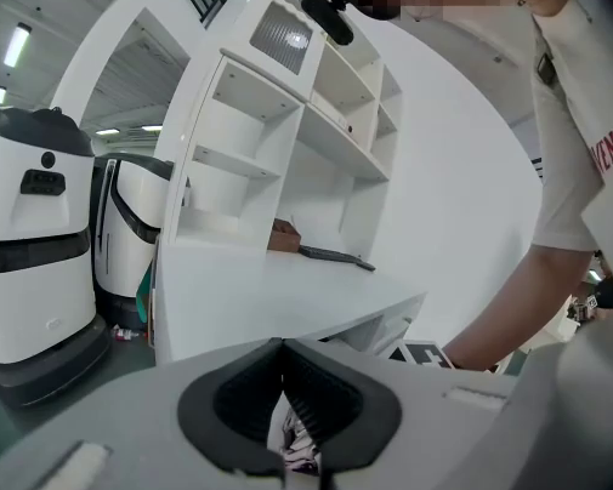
Question: which is nearer, pixel [448, 238] or pixel [290, 96]
Use a full sentence.
Answer: Between pixel [448, 238] and pixel [290, 96], the one that comes first in depth is pixel [290, 96].

Question: Next: pixel [215, 159] or pixel [146, 246], which is closer to the camera? Use a full sentence.
Answer: Checking pixel [215, 159] against pixel [146, 246], the one with less depth is pixel [215, 159].

Question: Measure the straight-line distance from pixel [146, 246] to pixel [126, 262]. Measure in cm. Use a full sentence.
Answer: distance from pixel [146, 246] to pixel [126, 262] is roughly 15.3 centimetres

Question: How far away does pixel [169, 127] sit from the point where this was shot? Measure in cm. Use a full sentence.
Answer: From where the picture was taken, pixel [169, 127] is about 123.8 centimetres away.

Question: In terms of depth, which comes first from the camera: pixel [250, 91] or pixel [126, 262]? Use a full sentence.
Answer: Out of pixel [250, 91] and pixel [126, 262], closest to the camera is pixel [250, 91].

Question: In the actual world, pixel [250, 91] is how far from pixel [290, 96]? Measure in cm. Use a full sentence.
Answer: The 3D distance between pixel [250, 91] and pixel [290, 96] comes to 12.3 centimetres.

